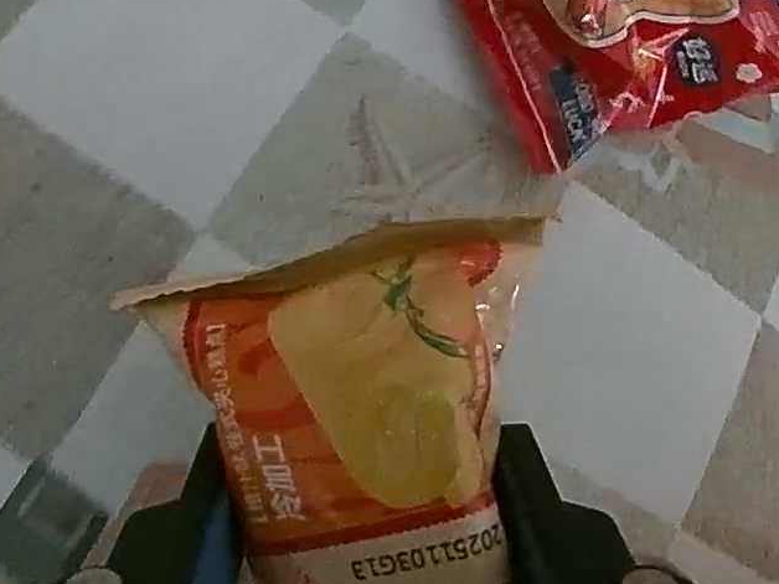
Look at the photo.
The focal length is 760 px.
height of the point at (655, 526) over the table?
It's 0.0 cm up.

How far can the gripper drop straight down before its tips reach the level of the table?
I'd estimate 2.6 cm.

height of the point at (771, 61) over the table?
It's 3.4 cm up.

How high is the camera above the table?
The camera is at 15.8 cm.

